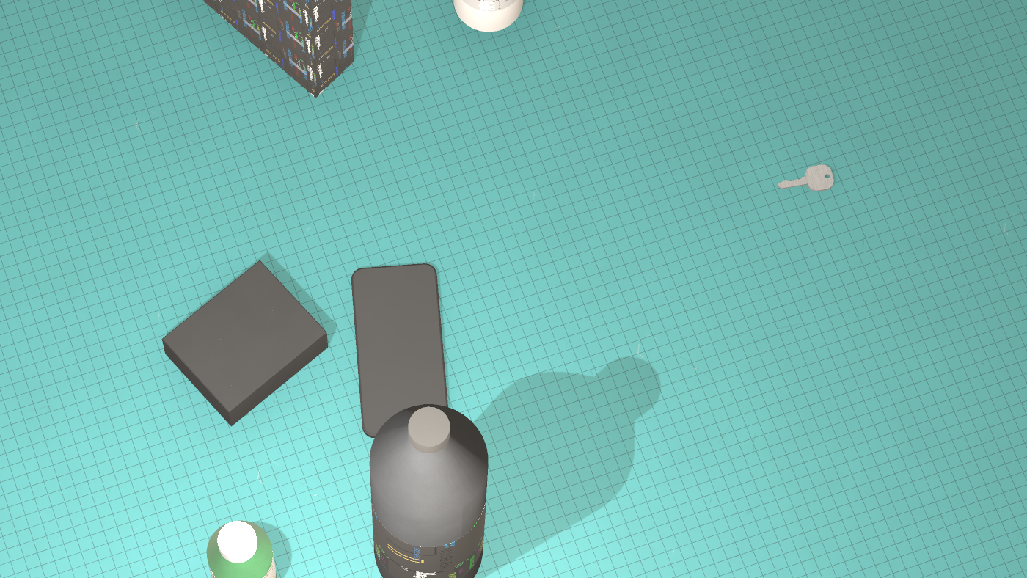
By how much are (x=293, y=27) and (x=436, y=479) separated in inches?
18.87

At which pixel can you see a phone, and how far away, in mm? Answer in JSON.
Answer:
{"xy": [397, 341], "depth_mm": 2587}

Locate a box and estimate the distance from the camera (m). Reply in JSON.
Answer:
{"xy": [245, 342], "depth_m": 2.551}

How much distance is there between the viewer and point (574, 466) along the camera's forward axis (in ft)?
8.40

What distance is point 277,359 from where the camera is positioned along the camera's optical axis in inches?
100.27

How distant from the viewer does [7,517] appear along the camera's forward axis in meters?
2.53

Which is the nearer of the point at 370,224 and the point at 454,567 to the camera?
the point at 454,567

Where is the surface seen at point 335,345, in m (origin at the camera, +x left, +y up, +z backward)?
(0.147, -0.047, -2.593)

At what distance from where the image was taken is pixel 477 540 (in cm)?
243.2

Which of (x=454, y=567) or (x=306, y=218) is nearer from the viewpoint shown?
(x=454, y=567)

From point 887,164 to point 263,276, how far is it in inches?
21.24

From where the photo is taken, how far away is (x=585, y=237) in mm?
2633

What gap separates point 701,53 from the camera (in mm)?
2697

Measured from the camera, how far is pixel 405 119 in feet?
8.75

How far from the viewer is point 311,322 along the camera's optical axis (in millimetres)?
2559

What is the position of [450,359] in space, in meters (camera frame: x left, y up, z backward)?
(0.052, -0.058, -2.591)

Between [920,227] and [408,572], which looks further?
[920,227]

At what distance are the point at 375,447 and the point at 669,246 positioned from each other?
0.43 metres

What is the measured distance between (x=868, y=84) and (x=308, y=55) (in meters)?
0.48
